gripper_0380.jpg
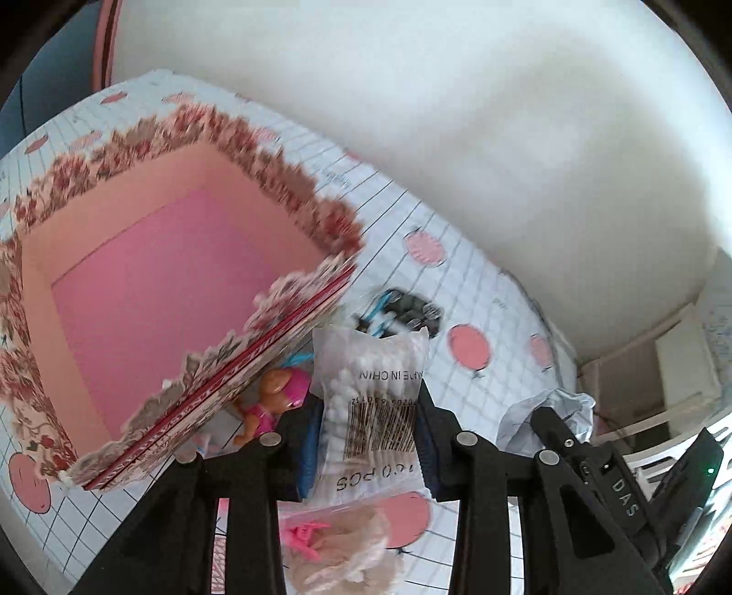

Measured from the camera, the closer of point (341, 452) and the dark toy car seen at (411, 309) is point (341, 452).
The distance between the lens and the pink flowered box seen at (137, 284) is 19.6 cm.
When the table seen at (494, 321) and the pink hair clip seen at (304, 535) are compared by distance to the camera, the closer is the pink hair clip.
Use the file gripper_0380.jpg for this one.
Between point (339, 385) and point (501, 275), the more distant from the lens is point (501, 275).
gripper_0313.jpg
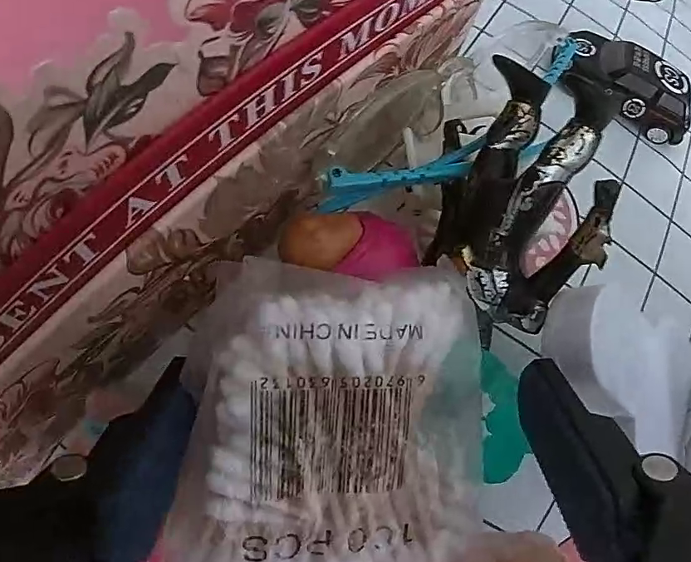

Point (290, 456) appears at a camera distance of 9.9 cm.
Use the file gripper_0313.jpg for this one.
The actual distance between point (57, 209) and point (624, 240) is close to 19.6 cm.
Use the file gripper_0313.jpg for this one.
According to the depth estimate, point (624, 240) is 18.6 cm from the camera.
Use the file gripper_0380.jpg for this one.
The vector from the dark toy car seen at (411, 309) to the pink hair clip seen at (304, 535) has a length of 22.8 cm.
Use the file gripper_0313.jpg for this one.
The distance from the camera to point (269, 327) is 10.5 cm.
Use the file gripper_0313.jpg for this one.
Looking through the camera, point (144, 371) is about 15.0 cm away.
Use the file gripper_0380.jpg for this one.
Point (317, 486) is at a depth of 8.7 cm.
